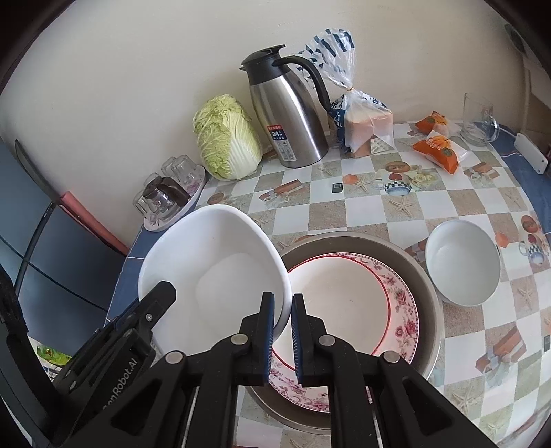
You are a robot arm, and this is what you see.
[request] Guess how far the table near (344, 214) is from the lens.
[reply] 34.3 cm.
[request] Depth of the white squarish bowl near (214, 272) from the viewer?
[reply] 17.5 cm.
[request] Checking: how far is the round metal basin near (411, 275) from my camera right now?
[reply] 19.7 cm.
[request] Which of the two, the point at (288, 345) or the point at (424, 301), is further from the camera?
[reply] The point at (288, 345).
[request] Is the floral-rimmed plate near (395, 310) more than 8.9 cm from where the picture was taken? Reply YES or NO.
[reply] YES.
